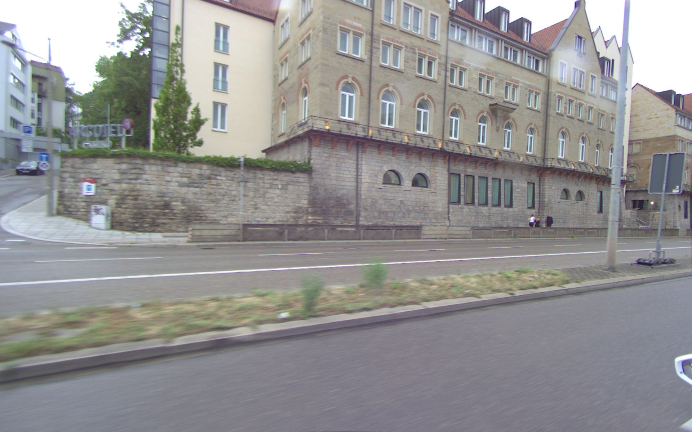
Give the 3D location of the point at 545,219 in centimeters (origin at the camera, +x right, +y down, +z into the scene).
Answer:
(1801, 5, 3242)

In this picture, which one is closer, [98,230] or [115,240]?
[115,240]

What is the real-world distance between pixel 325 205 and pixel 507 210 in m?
17.8

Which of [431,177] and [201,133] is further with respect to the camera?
[201,133]

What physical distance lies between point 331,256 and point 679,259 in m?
12.1

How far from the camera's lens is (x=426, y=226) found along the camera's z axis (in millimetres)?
21501

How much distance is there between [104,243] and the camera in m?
13.4

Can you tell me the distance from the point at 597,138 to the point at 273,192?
121 ft

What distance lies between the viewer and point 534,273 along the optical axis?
8157 millimetres

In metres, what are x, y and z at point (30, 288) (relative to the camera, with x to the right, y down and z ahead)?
(-5.56, 1.17, 6.20)

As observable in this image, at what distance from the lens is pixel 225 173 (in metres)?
19.4

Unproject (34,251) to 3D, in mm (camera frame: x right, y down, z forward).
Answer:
(-9415, 958, 10624)

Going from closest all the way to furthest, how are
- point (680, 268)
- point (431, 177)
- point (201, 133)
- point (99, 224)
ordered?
point (680, 268) < point (99, 224) < point (431, 177) < point (201, 133)

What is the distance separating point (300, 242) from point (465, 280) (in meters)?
10.6

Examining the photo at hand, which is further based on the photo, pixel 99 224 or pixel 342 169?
pixel 342 169

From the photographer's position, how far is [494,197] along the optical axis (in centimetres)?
3066

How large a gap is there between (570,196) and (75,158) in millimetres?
39691

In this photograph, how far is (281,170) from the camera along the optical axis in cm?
2097

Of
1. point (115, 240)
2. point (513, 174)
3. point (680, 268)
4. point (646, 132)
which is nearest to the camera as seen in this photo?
point (680, 268)

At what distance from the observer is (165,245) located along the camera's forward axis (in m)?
13.9

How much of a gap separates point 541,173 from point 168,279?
3406 centimetres

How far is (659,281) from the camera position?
29.5 ft

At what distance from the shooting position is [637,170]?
5151cm
